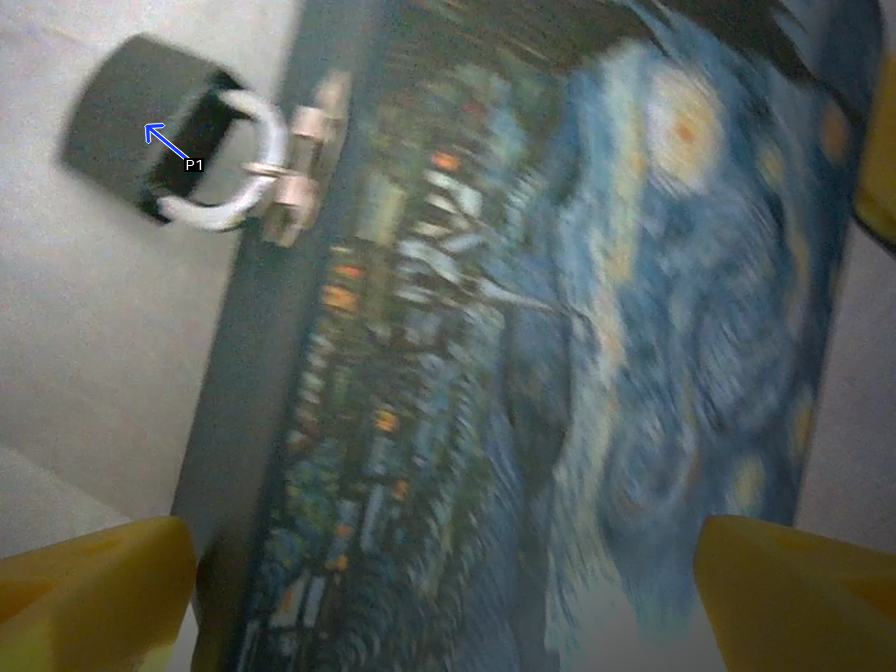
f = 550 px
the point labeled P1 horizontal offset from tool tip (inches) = 2.1 to the left
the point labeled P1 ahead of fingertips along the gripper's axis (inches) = 1.4
